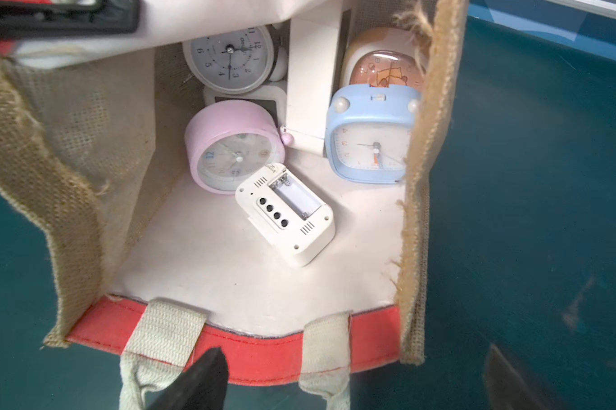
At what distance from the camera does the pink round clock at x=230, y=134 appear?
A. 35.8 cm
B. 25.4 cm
B
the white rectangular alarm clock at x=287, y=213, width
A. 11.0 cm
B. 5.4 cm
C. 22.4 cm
B
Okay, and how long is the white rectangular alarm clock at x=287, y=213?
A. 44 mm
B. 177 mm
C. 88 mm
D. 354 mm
C
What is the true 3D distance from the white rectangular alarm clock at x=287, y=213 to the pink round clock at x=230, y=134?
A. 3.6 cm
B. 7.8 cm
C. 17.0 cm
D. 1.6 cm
B
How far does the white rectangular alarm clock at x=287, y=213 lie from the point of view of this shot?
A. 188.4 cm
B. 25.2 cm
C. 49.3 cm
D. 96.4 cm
B
